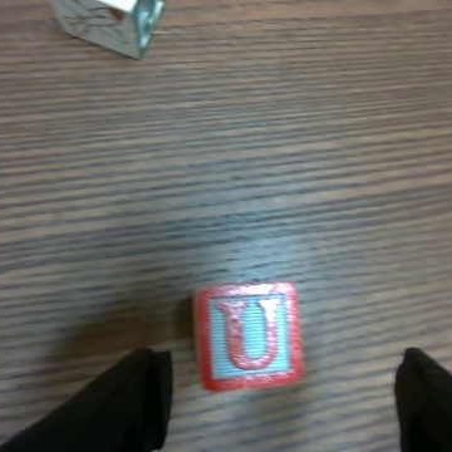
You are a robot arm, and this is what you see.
the red-U cube at (245, 313) breadth (centimetres) = 3.1
depth at the red-U cube at (245, 313) (centimetres) = 12.1
